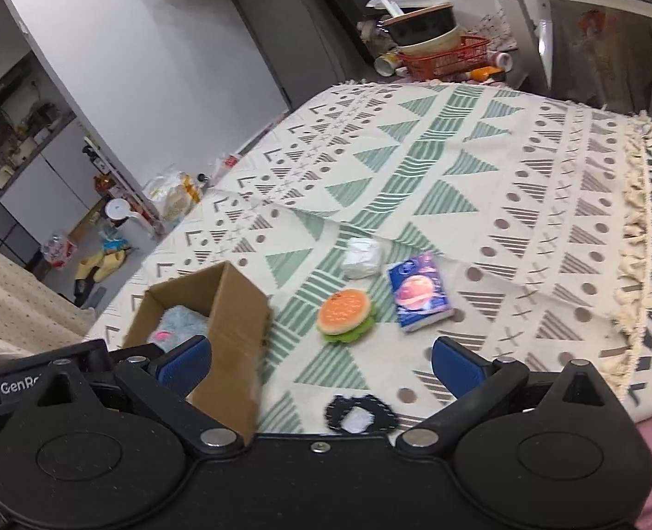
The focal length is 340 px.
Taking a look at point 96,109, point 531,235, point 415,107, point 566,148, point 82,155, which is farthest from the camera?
point 82,155

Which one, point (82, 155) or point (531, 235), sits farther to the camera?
point (82, 155)

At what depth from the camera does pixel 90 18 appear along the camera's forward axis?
884 mm

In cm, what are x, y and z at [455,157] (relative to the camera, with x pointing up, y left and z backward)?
(15.2, -18.6, -45.2)

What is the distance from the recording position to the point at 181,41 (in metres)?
1.229

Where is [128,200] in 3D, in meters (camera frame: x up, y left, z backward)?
(0.323, 1.013, -1.542)

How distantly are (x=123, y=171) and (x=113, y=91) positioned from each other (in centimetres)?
38.1

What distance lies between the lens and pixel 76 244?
2.068 m

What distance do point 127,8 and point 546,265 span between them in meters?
1.675

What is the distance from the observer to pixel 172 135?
1.387 m

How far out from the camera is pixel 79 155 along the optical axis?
196.5 centimetres

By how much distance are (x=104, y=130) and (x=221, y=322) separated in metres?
1.342

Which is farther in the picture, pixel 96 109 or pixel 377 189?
pixel 96 109

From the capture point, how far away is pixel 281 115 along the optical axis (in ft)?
5.718

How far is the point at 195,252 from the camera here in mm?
588

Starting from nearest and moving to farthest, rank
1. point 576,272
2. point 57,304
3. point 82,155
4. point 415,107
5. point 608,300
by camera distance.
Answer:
point 608,300, point 576,272, point 415,107, point 57,304, point 82,155

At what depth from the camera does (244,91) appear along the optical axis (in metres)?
1.568

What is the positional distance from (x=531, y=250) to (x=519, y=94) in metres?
0.357

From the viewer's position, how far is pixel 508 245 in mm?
342

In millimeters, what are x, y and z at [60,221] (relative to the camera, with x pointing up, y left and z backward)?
(311, 2006, -2021)

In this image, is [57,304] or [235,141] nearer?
[57,304]

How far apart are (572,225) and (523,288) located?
0.393 ft
